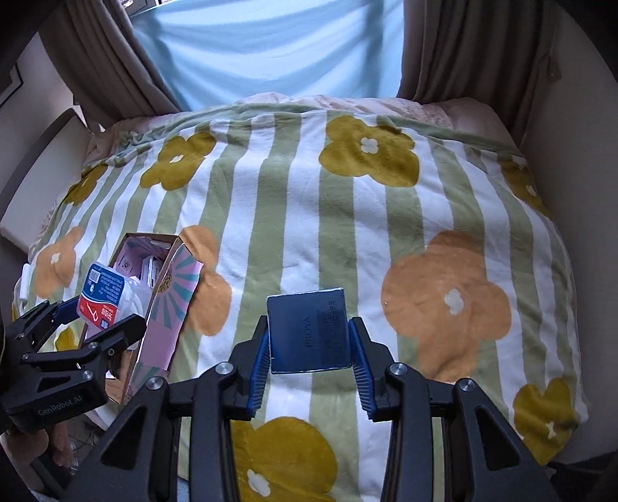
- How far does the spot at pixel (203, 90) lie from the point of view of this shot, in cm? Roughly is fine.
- 82 cm
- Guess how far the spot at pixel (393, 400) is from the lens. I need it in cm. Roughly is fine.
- 7 cm
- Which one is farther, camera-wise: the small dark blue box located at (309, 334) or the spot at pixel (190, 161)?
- The spot at pixel (190, 161)
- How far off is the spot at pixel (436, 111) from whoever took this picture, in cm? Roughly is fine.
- 59 cm
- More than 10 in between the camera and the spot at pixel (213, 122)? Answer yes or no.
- Yes
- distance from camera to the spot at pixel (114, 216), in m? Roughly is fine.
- 0.52 m
